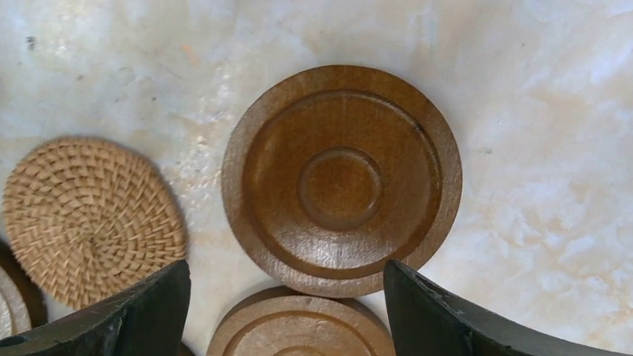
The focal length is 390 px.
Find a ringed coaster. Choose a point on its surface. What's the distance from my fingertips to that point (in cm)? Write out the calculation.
Where the fingertips would meet: pixel (286, 269), depth ≈ 14.9 cm
Ringed coaster: pixel (342, 178), depth ≈ 17.9 cm
Ahead = object depth - fingertip depth = 17.9 - 14.9 = 3.0 cm
Right of the fingertips ≈ 2.5 cm
Down from the fingertips ≈ -3.8 cm
Straight-line distance = √(ahead² + right² + down²) = √(3.0² + 2.5² + (-3.8)²) = 5.4 cm
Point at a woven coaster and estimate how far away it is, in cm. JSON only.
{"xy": [95, 231], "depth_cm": 19.8}
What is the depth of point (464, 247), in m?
0.192
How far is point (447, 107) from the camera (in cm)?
17.0
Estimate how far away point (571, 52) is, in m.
0.159
